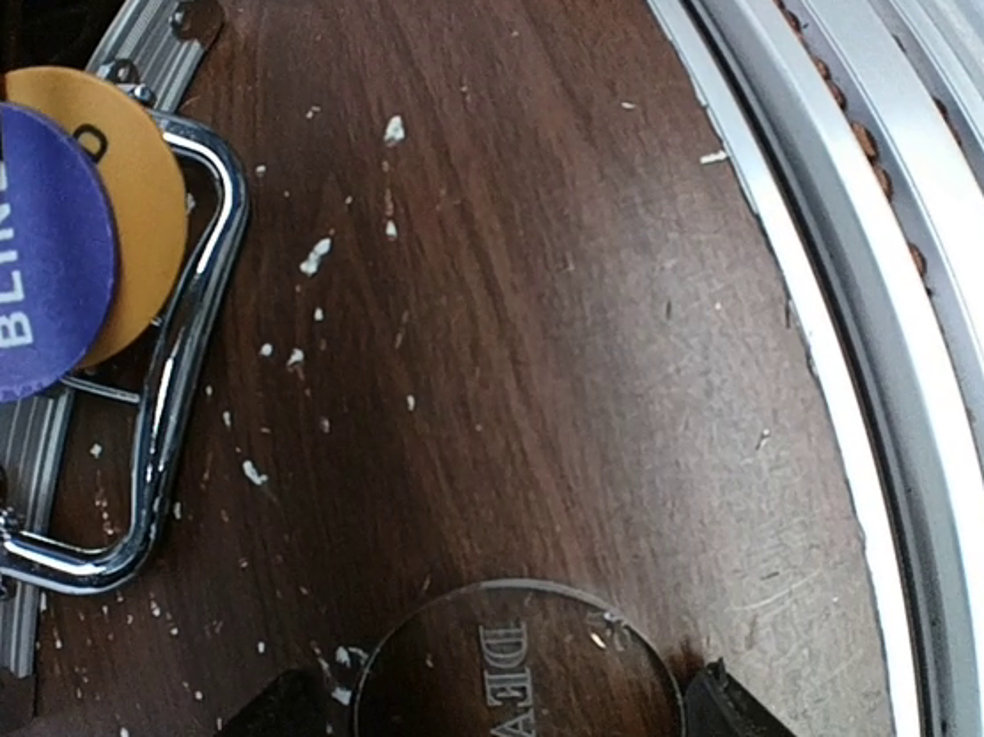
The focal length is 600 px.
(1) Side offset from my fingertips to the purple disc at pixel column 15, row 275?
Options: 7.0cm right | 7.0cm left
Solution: 7.0cm left
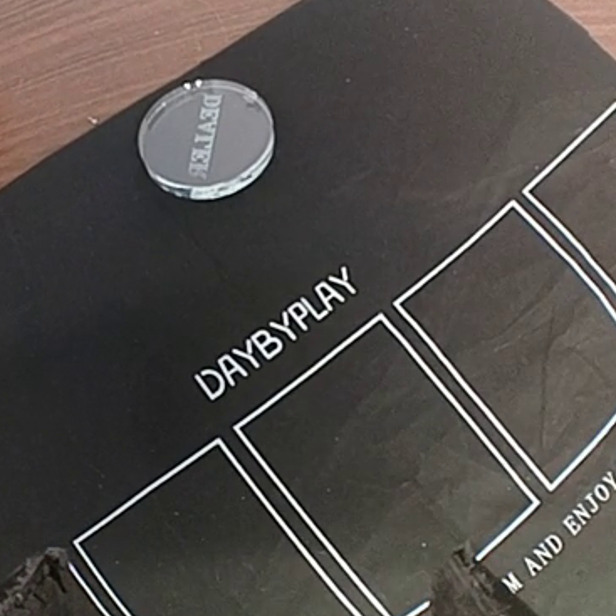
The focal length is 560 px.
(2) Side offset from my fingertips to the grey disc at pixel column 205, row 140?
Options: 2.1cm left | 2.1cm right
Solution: 2.1cm left
